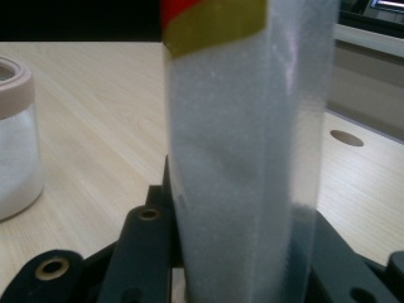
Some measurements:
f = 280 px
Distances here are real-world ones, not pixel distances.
est. distance point (45,99) to point (148,52) - 34.7 cm.
point (119,250) camera range - 6.3 cm.
camera-to-point (45,99) distance - 34.3 cm.
point (62,114) vs point (148,52) farther - Point (148,52).
depth to point (70,109) - 33.6 cm.
true distance point (110,94) to point (70,109) - 7.5 cm.
camera-to-point (110,94) distance - 39.6 cm.
